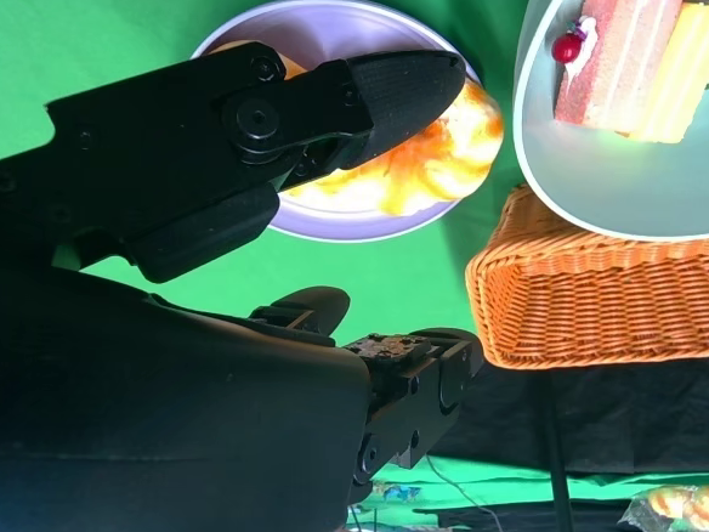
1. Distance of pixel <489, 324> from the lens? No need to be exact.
355 millimeters.
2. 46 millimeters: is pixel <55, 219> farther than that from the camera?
Yep.
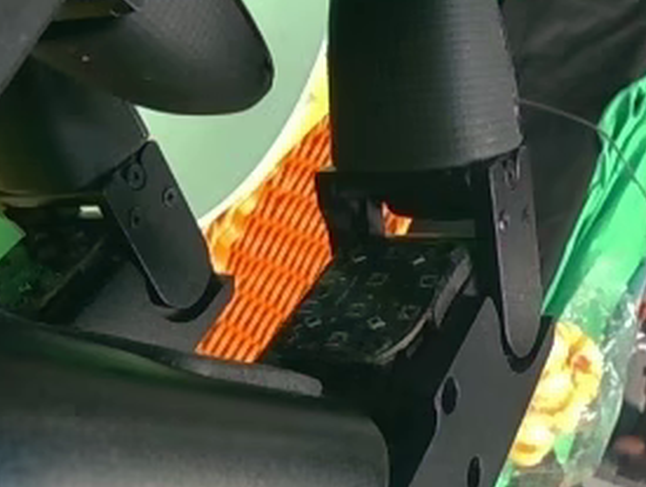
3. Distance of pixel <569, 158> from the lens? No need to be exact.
1005 millimeters.
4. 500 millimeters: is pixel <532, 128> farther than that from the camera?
Yep.
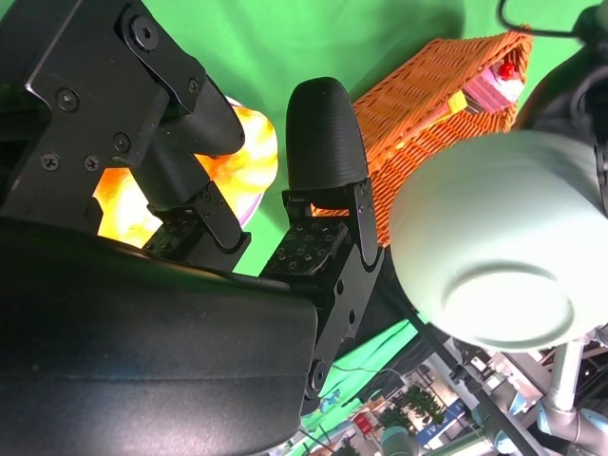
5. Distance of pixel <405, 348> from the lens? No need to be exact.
1046 millimeters.
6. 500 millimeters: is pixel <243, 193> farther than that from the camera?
Nope.
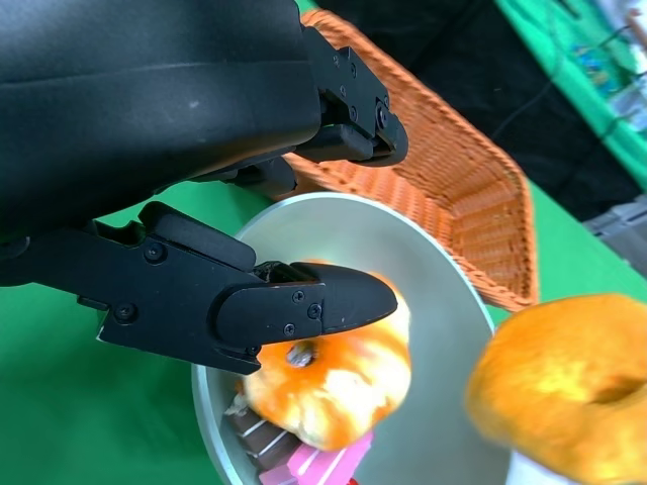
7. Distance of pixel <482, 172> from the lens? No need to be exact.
422 millimeters.
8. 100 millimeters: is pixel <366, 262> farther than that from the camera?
Yep.
